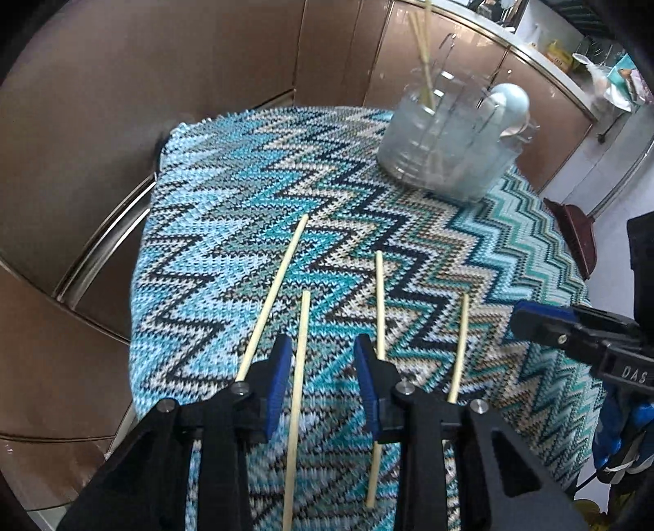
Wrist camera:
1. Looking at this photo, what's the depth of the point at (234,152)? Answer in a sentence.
The depth of the point at (234,152) is 236 mm.
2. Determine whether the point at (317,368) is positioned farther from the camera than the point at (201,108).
Nope.
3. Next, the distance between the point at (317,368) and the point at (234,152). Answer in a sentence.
The point at (317,368) and the point at (234,152) are 229 mm apart.
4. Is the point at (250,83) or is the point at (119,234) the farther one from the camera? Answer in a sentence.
For the point at (250,83) versus the point at (119,234), the deeper object is the point at (250,83).
